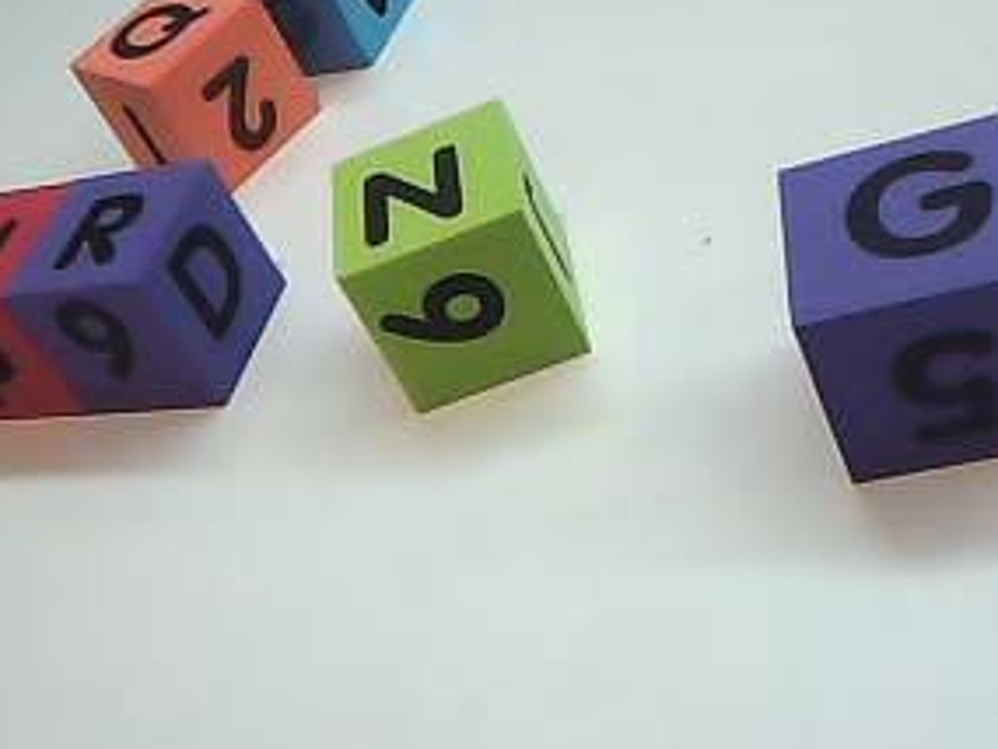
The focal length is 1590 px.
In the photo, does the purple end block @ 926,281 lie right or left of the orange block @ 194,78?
Right.
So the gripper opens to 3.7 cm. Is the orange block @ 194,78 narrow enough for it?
No.
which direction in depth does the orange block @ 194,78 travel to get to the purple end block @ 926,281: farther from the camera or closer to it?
Closer.
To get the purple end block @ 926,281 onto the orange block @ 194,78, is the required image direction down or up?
Up.
